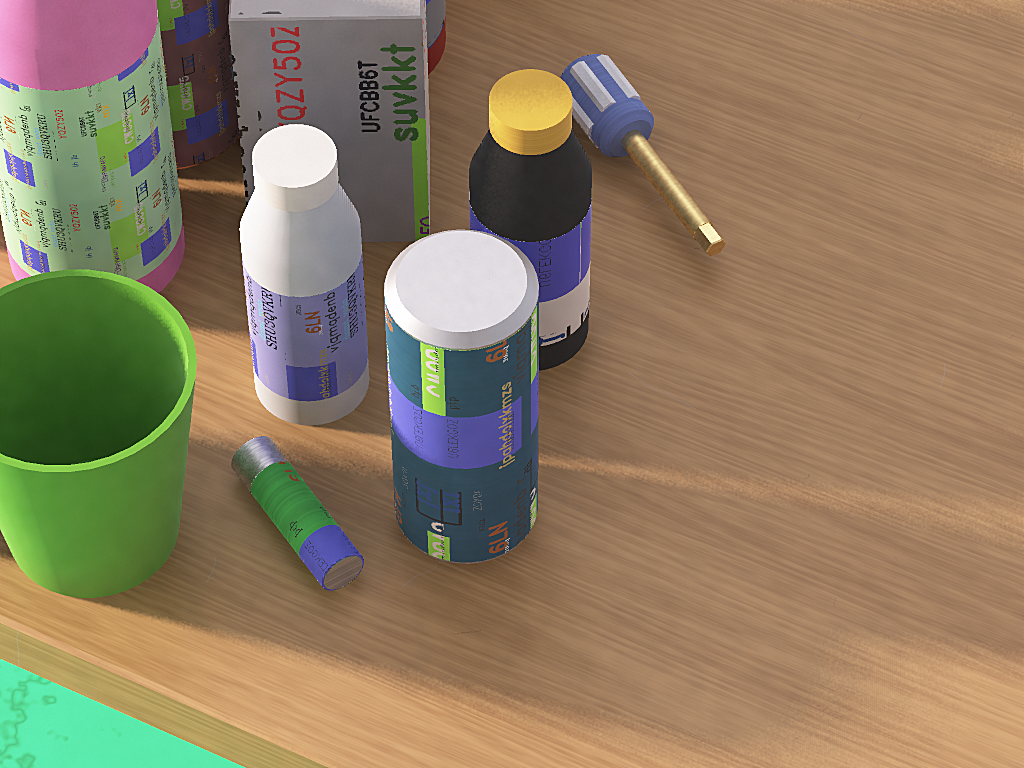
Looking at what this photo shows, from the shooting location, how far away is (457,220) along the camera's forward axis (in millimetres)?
1373

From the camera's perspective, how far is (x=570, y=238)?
1272 millimetres

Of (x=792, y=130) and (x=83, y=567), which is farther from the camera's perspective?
(x=792, y=130)

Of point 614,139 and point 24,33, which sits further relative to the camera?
point 614,139

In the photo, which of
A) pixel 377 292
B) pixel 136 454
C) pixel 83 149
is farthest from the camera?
pixel 377 292

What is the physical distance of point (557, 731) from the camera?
1225 millimetres

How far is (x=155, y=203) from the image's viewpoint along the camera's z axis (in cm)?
131.3

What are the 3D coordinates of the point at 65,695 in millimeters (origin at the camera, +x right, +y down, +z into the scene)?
(-288, 201, 2227)

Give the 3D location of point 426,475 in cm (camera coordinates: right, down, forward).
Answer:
(-3.0, 3.3, 122.8)

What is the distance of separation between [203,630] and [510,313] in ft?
0.586

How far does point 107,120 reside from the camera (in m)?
1.261

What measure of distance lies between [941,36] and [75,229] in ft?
1.236

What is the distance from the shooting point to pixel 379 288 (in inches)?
53.20

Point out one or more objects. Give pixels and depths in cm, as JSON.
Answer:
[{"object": "screwdriver", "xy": [629, 134], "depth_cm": 137.7}, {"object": "can", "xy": [463, 394], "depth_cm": 118.6}]

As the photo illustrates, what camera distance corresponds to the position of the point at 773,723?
4.026ft

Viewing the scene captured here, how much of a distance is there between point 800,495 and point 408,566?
0.489ft

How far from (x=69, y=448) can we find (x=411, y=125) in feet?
0.582

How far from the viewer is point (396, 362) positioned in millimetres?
1192
